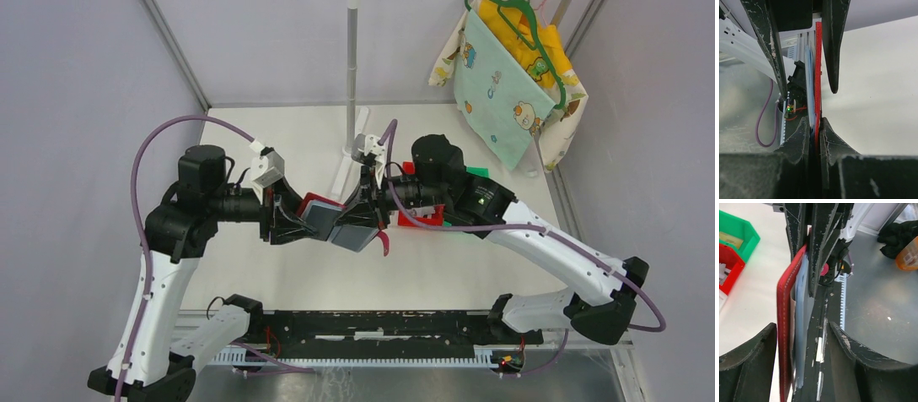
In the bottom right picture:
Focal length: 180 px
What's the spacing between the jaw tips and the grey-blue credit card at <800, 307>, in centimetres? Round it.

Around 4 centimetres

